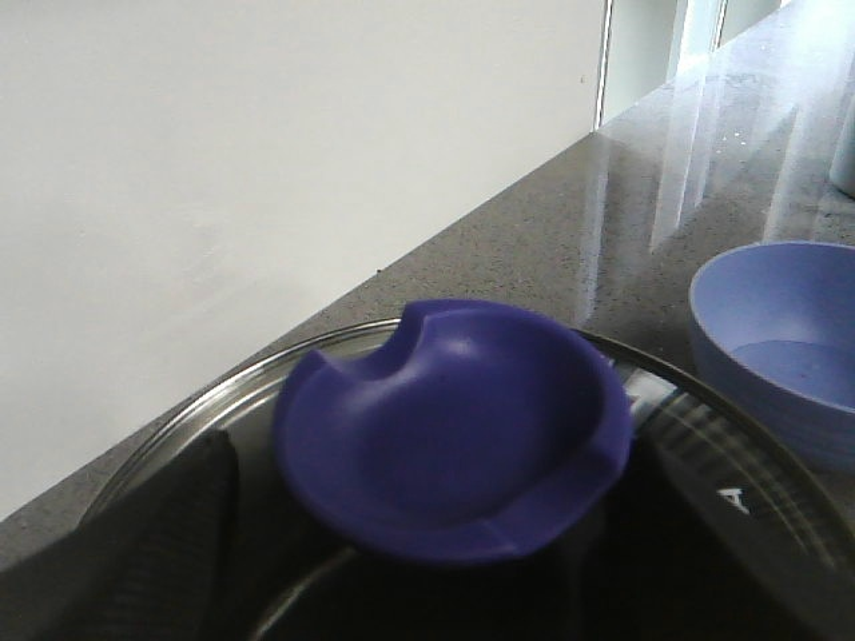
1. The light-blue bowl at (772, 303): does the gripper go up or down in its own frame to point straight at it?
It's down.
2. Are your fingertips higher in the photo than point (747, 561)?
Yes.
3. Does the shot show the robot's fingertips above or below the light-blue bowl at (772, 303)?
The robot's fingertips appear below the light-blue bowl at (772, 303) in the shot.
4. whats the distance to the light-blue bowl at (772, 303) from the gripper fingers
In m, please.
About 0.362m straight-line.
